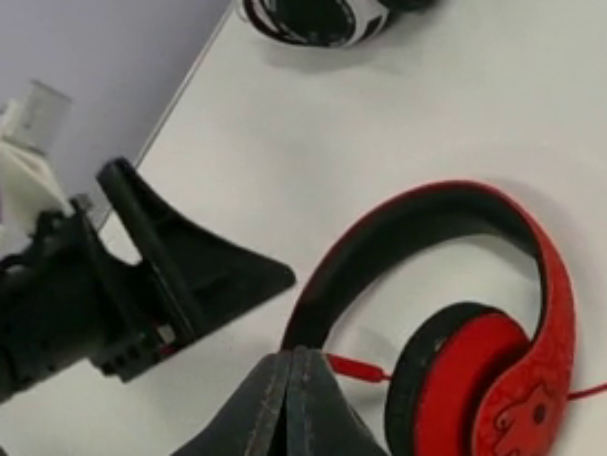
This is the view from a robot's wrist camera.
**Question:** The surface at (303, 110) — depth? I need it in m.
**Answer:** Approximately 0.672 metres.

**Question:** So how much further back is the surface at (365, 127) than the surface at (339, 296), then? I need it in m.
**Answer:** Approximately 0.086 metres.

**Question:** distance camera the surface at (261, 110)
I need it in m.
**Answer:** Approximately 0.709 metres.

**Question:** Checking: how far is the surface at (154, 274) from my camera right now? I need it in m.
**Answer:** Approximately 0.427 metres.

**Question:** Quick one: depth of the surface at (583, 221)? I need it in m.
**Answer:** Approximately 0.463 metres.

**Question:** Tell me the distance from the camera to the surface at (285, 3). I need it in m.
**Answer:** Approximately 0.624 metres.

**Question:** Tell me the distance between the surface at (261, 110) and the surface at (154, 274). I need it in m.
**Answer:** Approximately 0.307 metres.

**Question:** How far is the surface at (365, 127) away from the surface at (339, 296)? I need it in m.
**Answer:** Approximately 0.142 metres.

